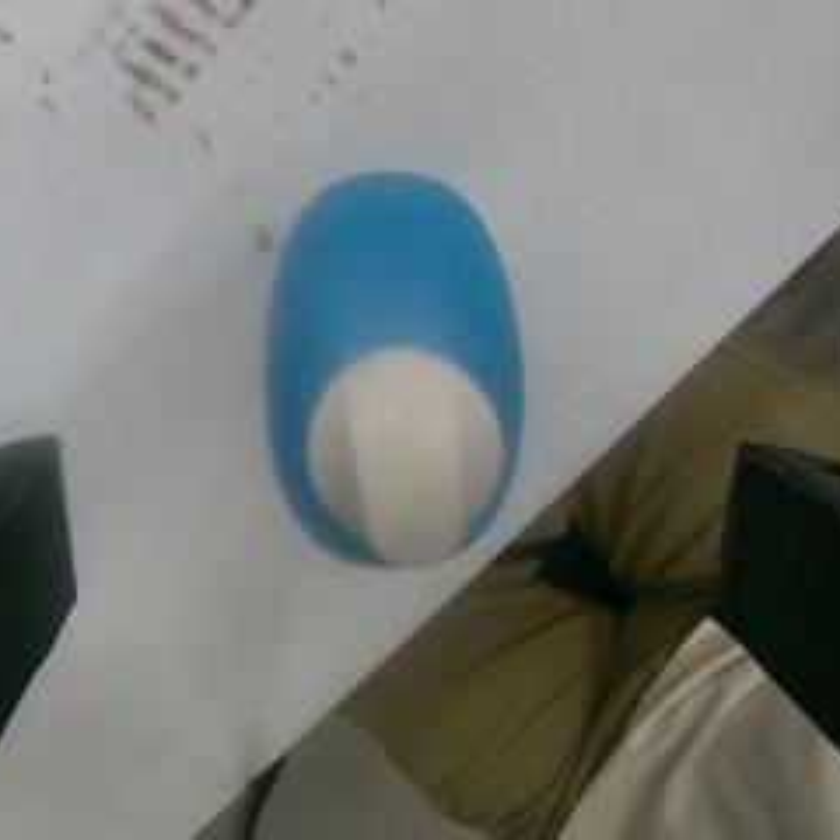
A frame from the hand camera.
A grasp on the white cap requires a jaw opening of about 31 mm.
